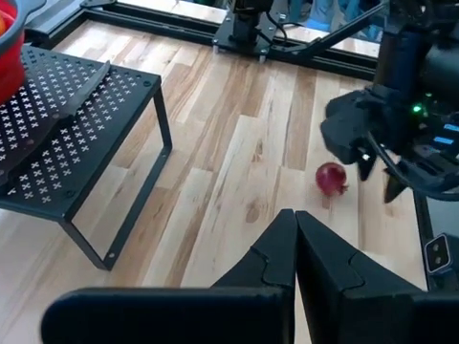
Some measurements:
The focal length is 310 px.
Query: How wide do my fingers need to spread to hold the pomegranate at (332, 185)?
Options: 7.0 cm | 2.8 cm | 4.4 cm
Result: 4.4 cm
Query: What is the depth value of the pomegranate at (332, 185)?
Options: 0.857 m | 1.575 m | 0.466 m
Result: 0.466 m
